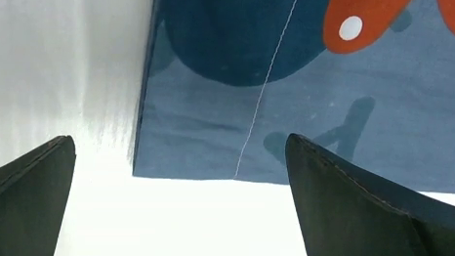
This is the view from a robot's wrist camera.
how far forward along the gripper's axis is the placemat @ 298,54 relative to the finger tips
The fingertips would come level with the placemat @ 298,54 after a forward move of 2.8 centimetres.
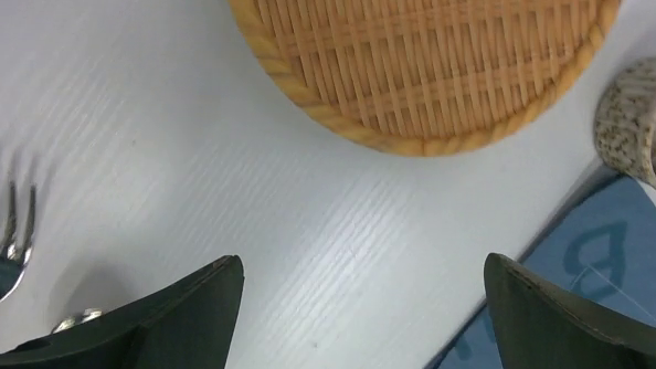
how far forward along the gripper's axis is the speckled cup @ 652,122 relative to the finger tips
The fingertips would come level with the speckled cup @ 652,122 after a forward move of 8.2 centimetres.
